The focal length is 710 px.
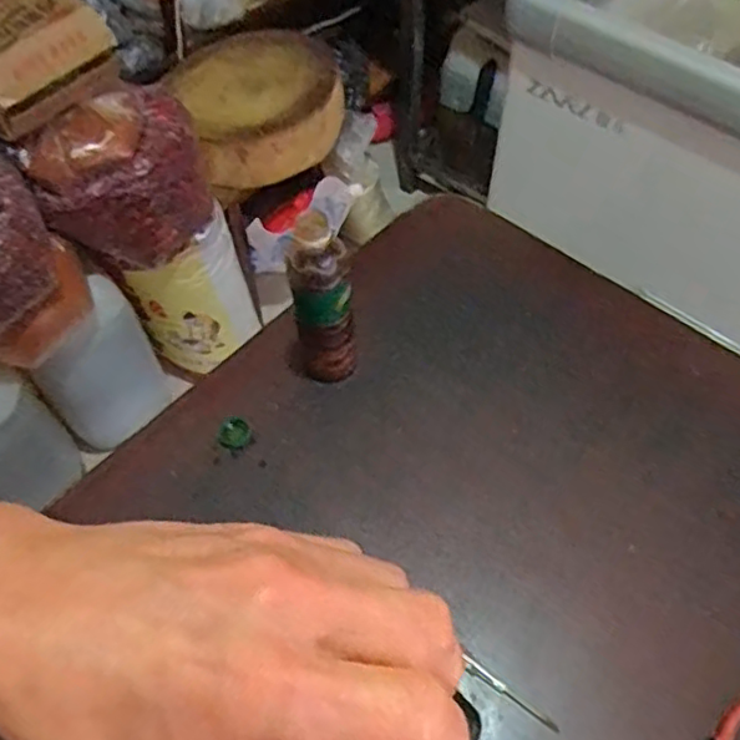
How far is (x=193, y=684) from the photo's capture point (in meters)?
0.18

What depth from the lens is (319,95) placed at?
142.1 cm

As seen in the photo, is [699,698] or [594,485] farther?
[594,485]

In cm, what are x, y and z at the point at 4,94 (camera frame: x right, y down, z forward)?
(-53.2, -40.2, 103.8)

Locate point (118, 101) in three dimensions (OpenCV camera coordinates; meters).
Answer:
(-0.407, -0.436, 1.158)

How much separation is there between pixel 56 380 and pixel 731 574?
1.13 metres

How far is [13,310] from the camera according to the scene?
1081mm

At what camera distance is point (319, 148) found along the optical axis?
4.786ft

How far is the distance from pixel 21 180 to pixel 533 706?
972mm

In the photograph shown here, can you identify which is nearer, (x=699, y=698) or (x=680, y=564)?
(x=699, y=698)

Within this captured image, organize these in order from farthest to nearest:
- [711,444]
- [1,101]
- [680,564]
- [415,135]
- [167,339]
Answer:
1. [415,135]
2. [167,339]
3. [1,101]
4. [711,444]
5. [680,564]

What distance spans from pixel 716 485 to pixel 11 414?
1112mm

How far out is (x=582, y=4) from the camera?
1176 millimetres

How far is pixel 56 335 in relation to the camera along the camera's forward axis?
122.0 cm

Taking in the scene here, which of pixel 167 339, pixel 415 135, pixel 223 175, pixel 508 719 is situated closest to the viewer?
pixel 508 719

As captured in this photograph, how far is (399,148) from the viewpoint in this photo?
205.4cm

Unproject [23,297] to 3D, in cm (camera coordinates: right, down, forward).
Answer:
(-51.8, -10.9, 106.5)

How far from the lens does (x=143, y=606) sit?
0.20m

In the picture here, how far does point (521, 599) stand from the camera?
63.6 centimetres

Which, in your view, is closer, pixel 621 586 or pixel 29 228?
pixel 621 586

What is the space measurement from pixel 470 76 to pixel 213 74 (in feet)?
2.10

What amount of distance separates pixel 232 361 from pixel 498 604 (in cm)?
37.9

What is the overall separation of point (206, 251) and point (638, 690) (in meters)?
1.02
